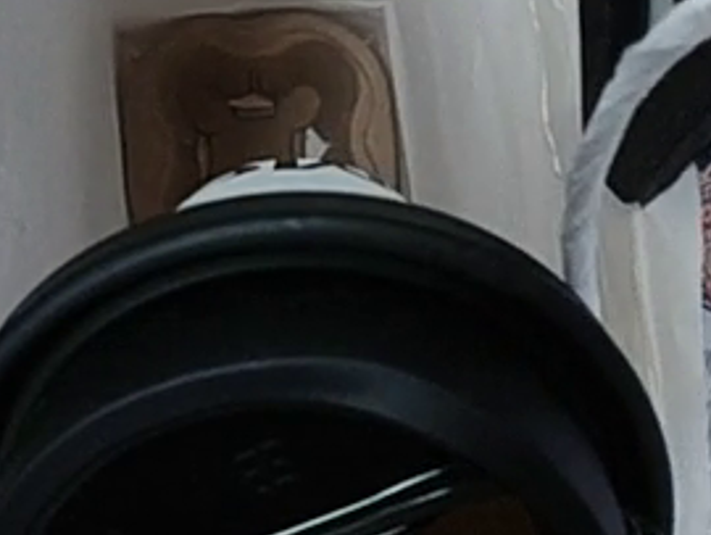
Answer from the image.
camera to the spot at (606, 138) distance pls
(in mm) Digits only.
138
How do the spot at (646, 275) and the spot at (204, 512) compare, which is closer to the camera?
spot at (204, 512)
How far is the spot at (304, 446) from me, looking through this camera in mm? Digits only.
86
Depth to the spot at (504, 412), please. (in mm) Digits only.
84
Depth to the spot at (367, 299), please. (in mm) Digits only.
89
